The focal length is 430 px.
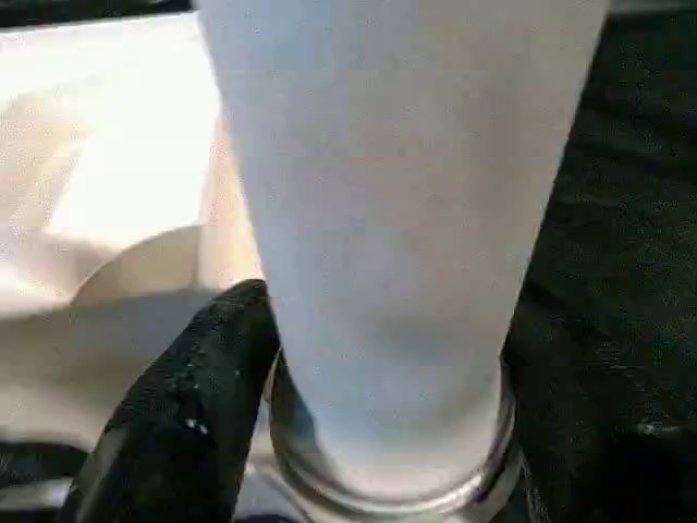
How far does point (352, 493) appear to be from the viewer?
9.1 cm

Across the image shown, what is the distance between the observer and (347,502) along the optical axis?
0.091 metres

